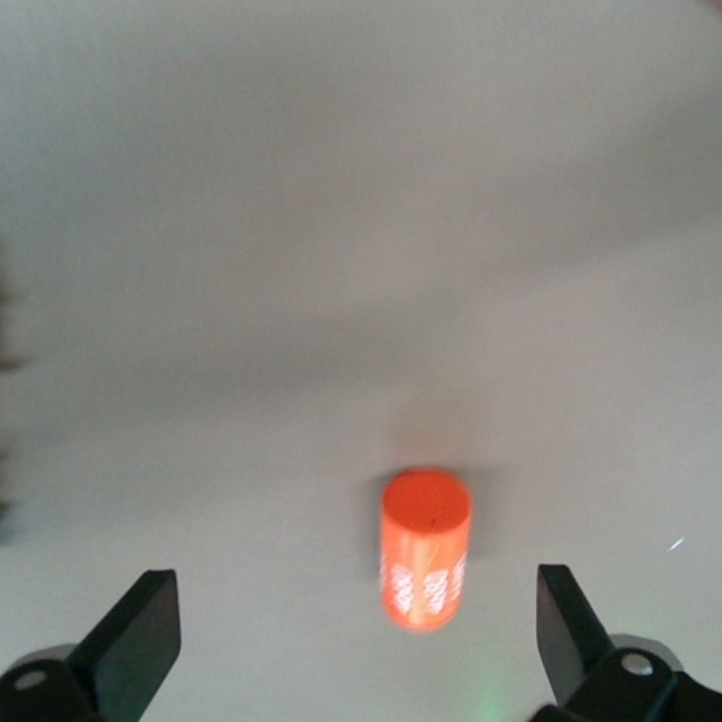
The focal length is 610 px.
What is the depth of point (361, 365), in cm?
28.2
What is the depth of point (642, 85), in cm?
21.5
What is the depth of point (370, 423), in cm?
30.3
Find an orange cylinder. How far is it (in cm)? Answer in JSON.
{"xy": [423, 505], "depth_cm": 30.3}
